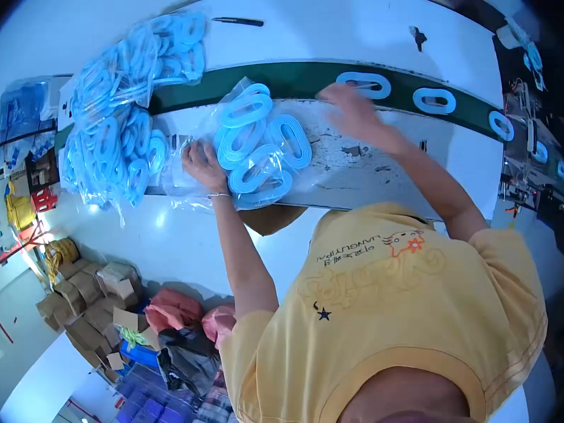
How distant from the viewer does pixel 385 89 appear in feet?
1.25

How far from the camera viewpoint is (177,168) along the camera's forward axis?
0.53 metres

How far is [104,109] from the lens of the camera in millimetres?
379

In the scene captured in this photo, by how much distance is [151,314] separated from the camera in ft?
5.26

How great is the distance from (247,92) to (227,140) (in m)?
0.12

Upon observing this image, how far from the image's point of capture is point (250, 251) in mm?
420

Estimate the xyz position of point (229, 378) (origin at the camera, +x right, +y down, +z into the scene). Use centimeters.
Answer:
(-6.8, 22.3, 22.3)

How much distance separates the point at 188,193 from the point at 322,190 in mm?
322

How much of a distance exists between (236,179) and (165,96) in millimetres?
361

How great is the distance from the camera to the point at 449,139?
0.36m

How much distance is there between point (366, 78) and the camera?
1.240ft

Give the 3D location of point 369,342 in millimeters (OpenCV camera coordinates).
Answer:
(81, 116, 158)

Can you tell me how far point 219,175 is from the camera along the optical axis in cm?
46.8

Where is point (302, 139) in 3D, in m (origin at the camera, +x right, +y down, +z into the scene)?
(0.043, -0.150, 0.437)

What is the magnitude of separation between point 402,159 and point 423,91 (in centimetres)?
22.8

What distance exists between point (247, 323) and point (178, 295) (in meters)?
1.97

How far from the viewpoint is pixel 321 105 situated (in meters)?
0.42
